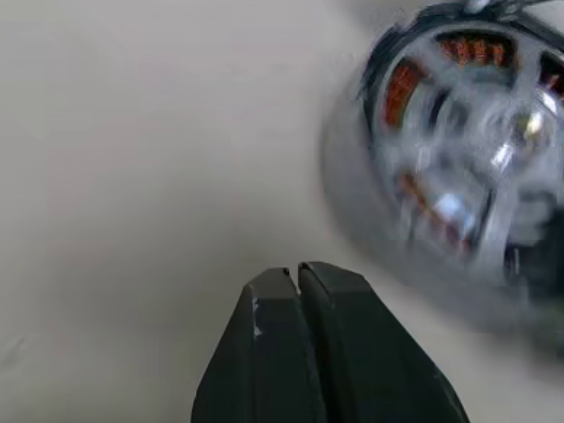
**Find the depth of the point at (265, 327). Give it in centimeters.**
7.4 centimeters.

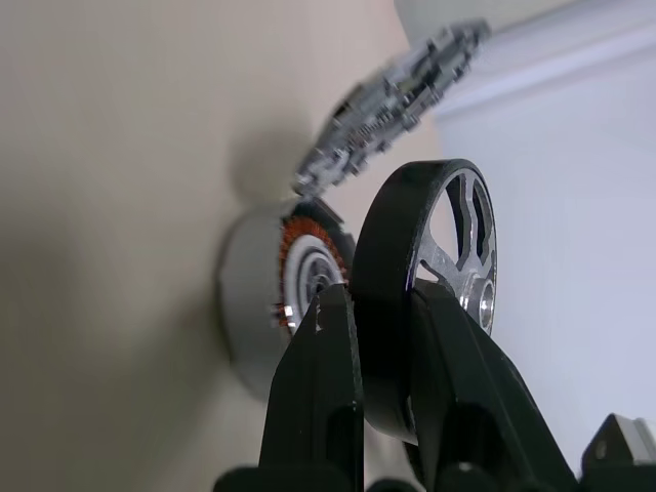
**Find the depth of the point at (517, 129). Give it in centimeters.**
86.7 centimeters.

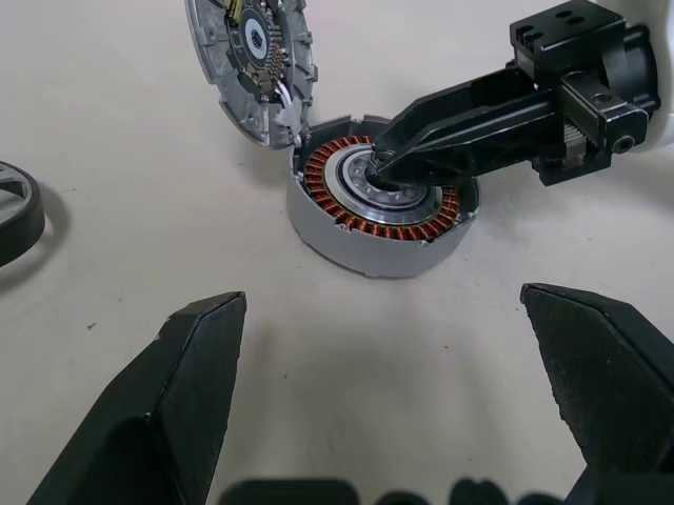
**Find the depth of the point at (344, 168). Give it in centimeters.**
18.7 centimeters.

